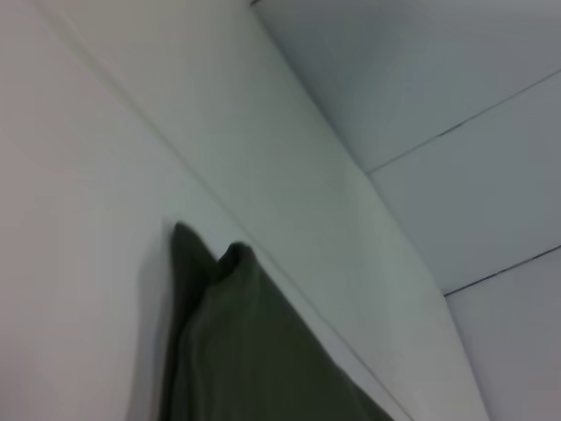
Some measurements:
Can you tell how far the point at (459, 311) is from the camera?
127.4 cm.
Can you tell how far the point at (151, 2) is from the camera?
49.5 cm.
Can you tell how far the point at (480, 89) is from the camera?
101.8 cm.
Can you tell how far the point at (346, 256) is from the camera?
67.4 cm.
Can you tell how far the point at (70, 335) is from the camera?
22.9 cm.
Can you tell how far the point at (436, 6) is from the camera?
92.9 cm.
